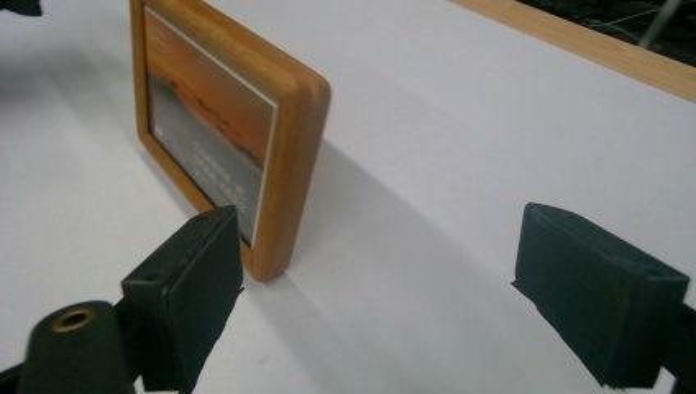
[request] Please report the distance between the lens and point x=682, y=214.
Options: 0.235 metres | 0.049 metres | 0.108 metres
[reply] 0.235 metres
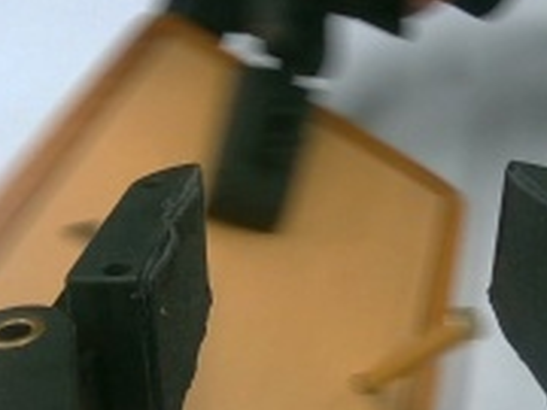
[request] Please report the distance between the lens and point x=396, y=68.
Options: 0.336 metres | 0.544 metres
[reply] 0.336 metres
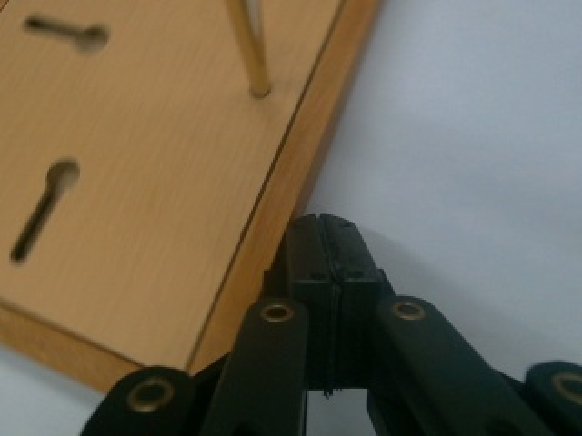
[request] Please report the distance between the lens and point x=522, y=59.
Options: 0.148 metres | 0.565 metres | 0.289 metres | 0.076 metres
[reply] 0.148 metres
